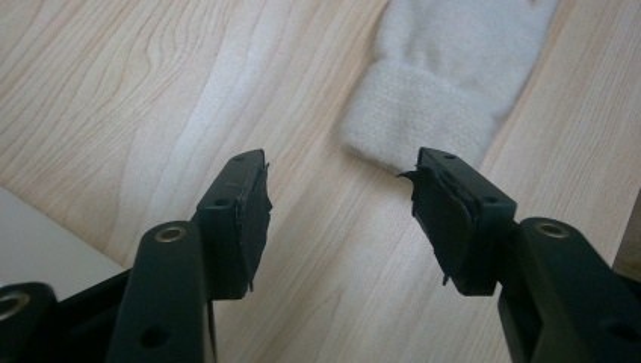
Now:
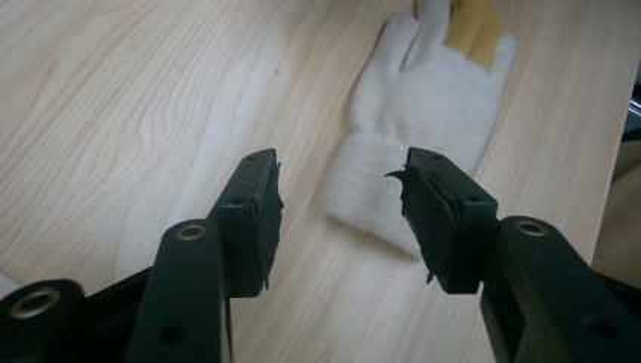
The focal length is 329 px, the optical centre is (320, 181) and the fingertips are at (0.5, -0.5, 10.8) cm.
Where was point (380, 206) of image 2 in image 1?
[405, 137]
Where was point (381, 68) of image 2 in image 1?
out of view
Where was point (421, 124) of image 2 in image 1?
[454, 52]
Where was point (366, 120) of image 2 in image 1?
[394, 48]
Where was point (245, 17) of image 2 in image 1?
out of view
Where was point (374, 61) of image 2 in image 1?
out of view
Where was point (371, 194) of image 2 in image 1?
[395, 125]
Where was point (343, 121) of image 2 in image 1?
[369, 49]
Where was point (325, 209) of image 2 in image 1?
[345, 139]
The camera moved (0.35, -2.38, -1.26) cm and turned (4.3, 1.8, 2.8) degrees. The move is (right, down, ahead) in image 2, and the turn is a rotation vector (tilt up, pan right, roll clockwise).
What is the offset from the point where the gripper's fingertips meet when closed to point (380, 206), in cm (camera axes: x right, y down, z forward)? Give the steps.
Match in image 1: (405, 137)
Lens distortion: small
Without the rotation = (405, 137) rotated by (-4.3, -1.8, -2.8) degrees = (392, 158)
Disparity in y = 158 - 206 = -48 px
Pixels from centre = 158 - 181 = -23 px
Depth = (focal length * move down - pixels from centre * move ahead) / disparity = (329 * (-2.38) - (-23) * (-1.26)) / (-48) = (-783.02 - 28.98) / (-48) = -812 / (-48) = 16.9 cm
Right of the camera = (x - centre x) * depth / focal length = (380 - 320) * 16.9 / 329 = 3.1 cm
Down from the camera = (y - centre y) * depth / focal length = (206 - 181) * 16.9 / 329 = 1.3 cm
From the fingertips = (right, down, depth) - fingertips = (3.1, 1.3, 16.9) - (0.5, -0.5, 10.8) = (2.6, 1.8, 6.1) cm
Between the fingers? no
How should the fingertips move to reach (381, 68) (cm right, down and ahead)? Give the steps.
Match in image 1: out of view, so can't triangulate
Estimated depth ≈ 21.2 cm
Right of the camera = (x - centre x) * depth / focal length = (381 - 320) * 21.2 / 329 = 3.9 cm
Down from the camera = (y - centre y) * depth / focal length = (68 - 181) * 21.2 / 329 = -7.3 cm
From the fingertips = (right, down, depth) - fingertips = (3.9, -7.3, 21.2) - (0.5, -0.5, 10.8) = (3.4, -6.8, 10.4) cm
Between the fingers? no
